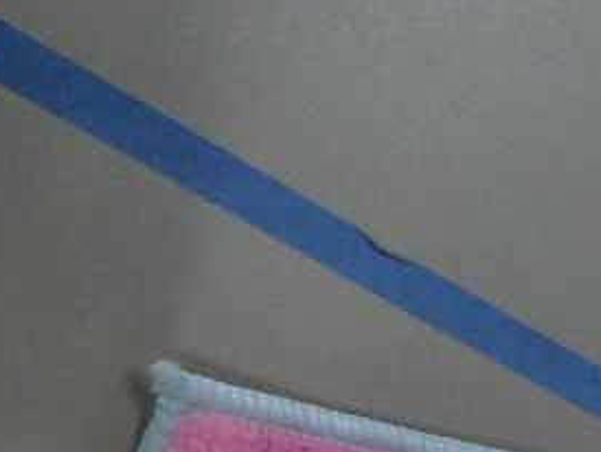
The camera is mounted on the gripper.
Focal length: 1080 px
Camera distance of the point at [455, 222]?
23cm
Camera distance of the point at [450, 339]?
23cm
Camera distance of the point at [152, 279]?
20cm
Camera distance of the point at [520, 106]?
24cm
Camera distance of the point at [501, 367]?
23cm
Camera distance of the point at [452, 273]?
23cm
